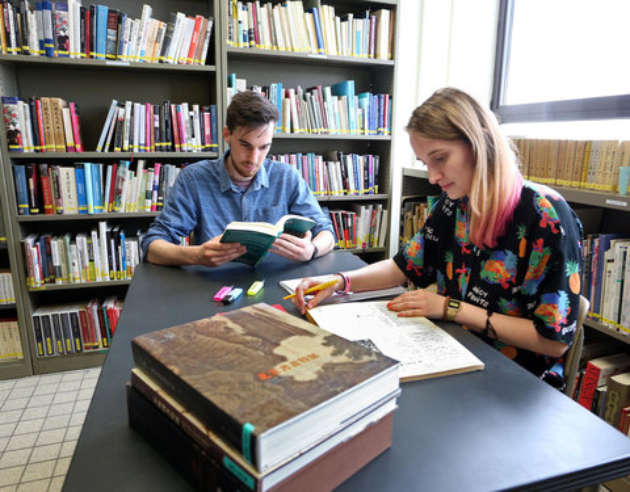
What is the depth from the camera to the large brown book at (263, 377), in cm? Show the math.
Edge pixels: (131, 345), (397, 392)
Real size across the view ≈ 32.8 cm
Size in pixels = √((397 − 131)² + (392 − 345)²) = 270 px
Focal length ≈ 440 px
Depth = focal length × real size / size in pixels = 440 × 32.8 / 270 = 53.5 cm
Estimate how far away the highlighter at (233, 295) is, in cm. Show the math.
Edge pixels: (224, 305), (241, 288)
Real size across the view ≈ 6.2 cm
Size in pixels = √((241 − 224)² + (305 − 288)²) = 24 px
Depth = focal length × real size / size in pixels = 440 × 6.2 / 24 = 113.7 cm
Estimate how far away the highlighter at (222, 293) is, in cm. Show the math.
Edge pixels: (229, 285), (214, 301)
Real size across the view ≈ 5.8 cm
Size in pixels = √((229 − 214)² + (301 − 285)²) = 22 px
Depth = focal length × real size / size in pixels = 440 × 5.8 / 22 = 116.0 cm
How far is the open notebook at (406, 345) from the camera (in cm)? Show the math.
Edge pixels: (308, 312), (483, 367)
Real size across the view ≈ 37.6 cm
Size in pixels = √((483 − 308)² + (367 − 312)²) = 183 px
Depth = focal length × real size / size in pixels = 440 × 37.6 / 183 = 90.4 cm
